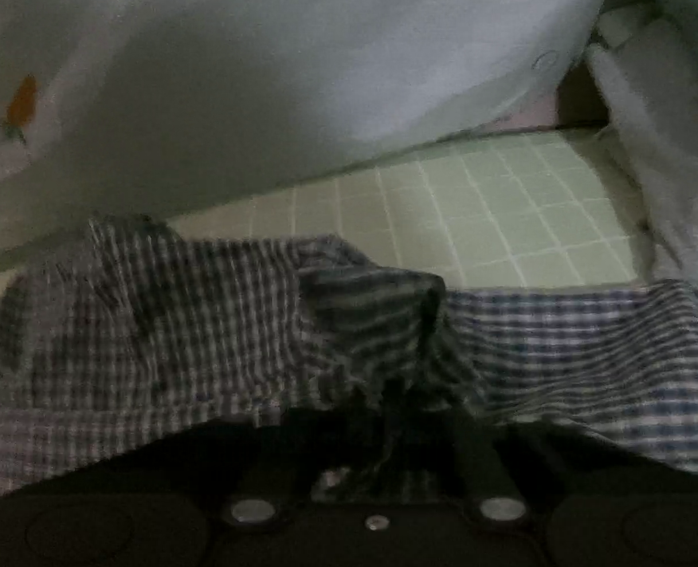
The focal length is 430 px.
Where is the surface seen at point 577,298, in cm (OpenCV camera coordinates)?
(13.2, 0.8, 22.2)

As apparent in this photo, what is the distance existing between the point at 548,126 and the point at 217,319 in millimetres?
338

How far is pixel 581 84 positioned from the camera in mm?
317

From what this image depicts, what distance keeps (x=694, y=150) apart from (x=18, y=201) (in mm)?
534

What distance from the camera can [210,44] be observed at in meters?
0.243

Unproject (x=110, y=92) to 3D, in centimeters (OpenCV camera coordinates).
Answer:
(-17.5, -13.6, 25.2)

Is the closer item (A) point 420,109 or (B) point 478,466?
(B) point 478,466

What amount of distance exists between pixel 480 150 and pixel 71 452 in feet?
1.252

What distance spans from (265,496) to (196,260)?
7.86 inches

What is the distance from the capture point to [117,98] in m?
0.257

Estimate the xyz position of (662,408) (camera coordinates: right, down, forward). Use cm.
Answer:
(12.1, 4.9, 12.9)

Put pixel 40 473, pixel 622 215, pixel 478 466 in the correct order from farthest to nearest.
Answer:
pixel 622 215 → pixel 40 473 → pixel 478 466

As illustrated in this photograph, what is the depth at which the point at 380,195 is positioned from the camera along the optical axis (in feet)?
1.066

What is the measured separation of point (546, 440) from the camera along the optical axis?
7.3cm

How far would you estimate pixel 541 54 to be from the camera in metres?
0.282

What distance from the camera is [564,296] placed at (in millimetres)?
225

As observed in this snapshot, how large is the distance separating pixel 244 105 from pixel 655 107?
29.5 cm

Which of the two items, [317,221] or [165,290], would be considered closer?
[165,290]

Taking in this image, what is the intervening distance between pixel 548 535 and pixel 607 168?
0.354 meters

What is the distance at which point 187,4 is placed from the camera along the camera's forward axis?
21.3 cm

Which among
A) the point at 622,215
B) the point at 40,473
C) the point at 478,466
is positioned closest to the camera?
the point at 478,466

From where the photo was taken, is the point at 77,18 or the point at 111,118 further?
the point at 111,118

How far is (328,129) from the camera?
0.322 meters
